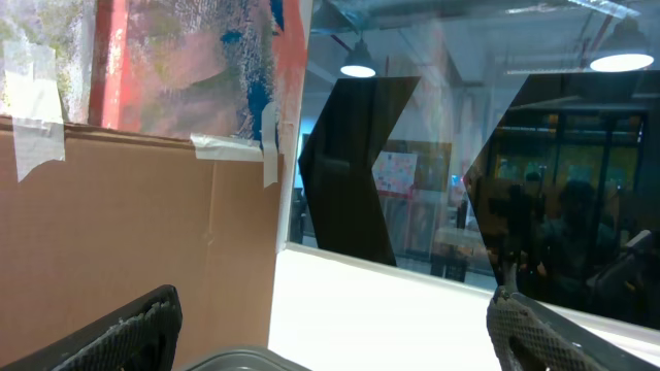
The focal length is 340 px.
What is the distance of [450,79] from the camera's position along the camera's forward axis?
2.235 feet

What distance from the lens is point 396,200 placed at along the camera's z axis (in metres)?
0.742

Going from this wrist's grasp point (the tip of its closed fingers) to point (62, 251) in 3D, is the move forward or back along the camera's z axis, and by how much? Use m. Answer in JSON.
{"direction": "forward", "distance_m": 0.347}

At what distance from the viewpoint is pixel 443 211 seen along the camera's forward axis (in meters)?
0.693

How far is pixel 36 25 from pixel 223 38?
285 mm

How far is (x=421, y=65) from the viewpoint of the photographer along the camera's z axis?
2.331 ft

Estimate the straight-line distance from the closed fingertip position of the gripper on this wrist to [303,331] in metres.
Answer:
0.809

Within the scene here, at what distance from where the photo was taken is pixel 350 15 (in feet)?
2.586

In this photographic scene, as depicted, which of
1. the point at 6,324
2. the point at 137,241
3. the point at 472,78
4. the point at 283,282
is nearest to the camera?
the point at 6,324

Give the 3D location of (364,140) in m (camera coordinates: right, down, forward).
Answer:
(0.072, -0.106, 0.777)

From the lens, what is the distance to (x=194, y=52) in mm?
584

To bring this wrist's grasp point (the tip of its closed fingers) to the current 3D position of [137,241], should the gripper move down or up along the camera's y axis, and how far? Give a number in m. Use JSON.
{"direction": "down", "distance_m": 0.054}

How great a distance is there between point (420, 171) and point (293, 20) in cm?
46.9

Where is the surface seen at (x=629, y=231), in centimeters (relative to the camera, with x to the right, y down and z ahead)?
(49.2, 7.4, 55.0)

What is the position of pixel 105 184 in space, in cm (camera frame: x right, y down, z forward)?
(-32.8, -0.2, 47.8)

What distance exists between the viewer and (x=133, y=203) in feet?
1.692

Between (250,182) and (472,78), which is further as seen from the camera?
(250,182)

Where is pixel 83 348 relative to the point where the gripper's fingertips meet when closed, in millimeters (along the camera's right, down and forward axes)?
(-45, -4, -34)

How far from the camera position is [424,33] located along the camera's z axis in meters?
0.706

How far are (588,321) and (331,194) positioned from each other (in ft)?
1.798

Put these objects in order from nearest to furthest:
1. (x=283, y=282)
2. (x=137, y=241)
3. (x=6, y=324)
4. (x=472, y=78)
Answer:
(x=6, y=324) → (x=137, y=241) → (x=472, y=78) → (x=283, y=282)

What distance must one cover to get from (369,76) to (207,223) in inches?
18.69

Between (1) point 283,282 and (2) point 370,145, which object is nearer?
(2) point 370,145

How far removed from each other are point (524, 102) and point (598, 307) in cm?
38.2

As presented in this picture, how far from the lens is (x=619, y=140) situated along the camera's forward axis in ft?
1.813

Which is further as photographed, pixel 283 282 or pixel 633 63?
pixel 283 282

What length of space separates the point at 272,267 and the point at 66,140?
0.523 m
